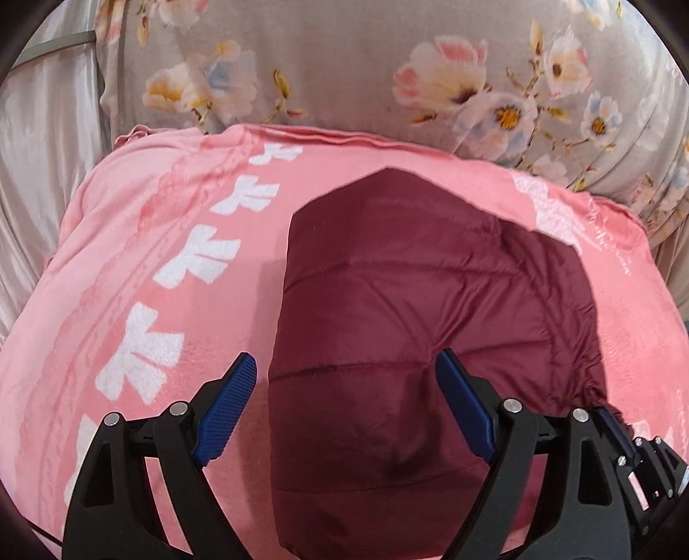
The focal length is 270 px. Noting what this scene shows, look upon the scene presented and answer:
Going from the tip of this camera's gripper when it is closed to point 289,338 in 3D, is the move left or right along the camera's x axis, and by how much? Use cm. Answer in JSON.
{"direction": "left", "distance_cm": 3.3}

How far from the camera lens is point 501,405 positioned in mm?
67

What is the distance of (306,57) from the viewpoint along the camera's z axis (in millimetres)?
361

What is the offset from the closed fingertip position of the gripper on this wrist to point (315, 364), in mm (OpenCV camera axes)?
(-15, 10, 2)

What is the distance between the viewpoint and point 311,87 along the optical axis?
1.370 feet

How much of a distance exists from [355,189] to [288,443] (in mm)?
191

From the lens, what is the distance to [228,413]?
0.260 ft

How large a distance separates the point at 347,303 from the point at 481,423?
9.7 cm

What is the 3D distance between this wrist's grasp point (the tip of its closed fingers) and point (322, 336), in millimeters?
16

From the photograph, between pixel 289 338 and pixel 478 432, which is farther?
pixel 289 338

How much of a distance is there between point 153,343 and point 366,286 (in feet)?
0.717

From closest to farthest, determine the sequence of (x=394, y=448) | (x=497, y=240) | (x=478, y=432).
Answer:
(x=478, y=432)
(x=394, y=448)
(x=497, y=240)

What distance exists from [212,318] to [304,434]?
0.174m

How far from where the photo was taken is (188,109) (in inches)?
17.13

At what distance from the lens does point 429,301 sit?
0.145 meters

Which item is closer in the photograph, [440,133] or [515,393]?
[515,393]

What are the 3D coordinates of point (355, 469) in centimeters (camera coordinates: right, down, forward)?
(0.5, 8.7, 9.8)

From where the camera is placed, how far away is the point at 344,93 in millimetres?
425

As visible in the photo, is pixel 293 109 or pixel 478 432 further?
pixel 293 109

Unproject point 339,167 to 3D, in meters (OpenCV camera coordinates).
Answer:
(-0.010, -0.205, 0.461)

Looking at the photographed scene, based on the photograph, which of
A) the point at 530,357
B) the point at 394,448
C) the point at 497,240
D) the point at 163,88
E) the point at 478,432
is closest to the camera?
the point at 478,432

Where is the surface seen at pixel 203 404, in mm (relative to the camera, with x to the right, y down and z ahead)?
(-47, 42, 72)

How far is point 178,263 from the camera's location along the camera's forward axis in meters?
0.287

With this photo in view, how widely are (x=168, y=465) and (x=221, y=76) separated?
619 mm

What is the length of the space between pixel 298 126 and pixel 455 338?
0.537 metres

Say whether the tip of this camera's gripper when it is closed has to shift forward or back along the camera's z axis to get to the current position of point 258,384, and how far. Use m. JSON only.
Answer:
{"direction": "forward", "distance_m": 0.068}

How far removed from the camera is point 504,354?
0.126m
